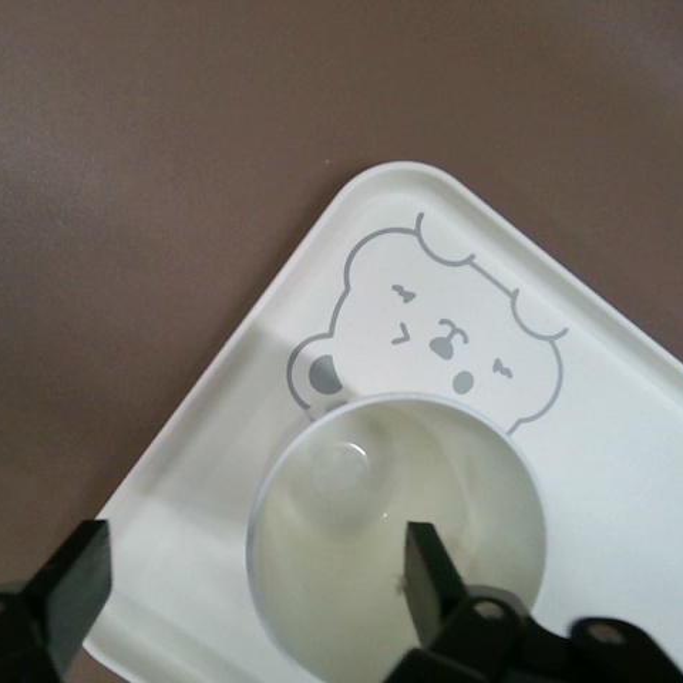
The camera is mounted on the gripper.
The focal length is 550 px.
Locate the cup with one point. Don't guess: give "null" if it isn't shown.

x=401, y=485

